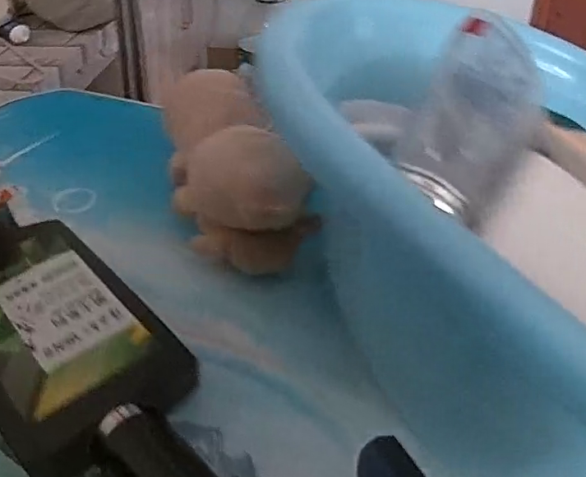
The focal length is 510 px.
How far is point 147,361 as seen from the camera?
123 millimetres

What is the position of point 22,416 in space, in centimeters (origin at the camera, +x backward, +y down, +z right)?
(-10.4, 4.3, -6.4)

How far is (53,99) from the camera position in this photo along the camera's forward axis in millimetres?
272

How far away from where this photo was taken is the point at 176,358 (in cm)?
12.7

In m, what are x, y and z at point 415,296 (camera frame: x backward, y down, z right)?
(-0.104, 0.011, 0.026)

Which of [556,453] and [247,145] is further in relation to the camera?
[247,145]

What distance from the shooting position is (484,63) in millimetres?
121

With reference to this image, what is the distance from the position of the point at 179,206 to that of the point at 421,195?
0.394ft

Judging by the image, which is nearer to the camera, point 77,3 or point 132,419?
point 132,419

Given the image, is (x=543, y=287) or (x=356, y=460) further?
(x=356, y=460)

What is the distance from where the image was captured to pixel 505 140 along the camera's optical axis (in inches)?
4.48

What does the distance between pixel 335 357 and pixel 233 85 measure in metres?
0.114

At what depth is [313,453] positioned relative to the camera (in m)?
0.131

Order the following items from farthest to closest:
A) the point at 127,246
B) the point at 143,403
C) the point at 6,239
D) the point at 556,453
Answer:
the point at 127,246 > the point at 6,239 > the point at 143,403 > the point at 556,453

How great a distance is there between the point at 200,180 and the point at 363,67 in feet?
0.239

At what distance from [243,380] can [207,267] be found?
0.049 m

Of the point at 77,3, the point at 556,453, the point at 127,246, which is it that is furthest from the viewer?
the point at 77,3

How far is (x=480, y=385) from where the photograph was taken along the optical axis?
97mm

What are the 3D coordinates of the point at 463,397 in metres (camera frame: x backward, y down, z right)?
(-0.105, 0.034, 0.040)

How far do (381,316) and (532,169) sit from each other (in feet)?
0.167

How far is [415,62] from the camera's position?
0.196 m

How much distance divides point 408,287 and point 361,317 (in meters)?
0.032

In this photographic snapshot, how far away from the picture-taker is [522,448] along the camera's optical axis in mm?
100
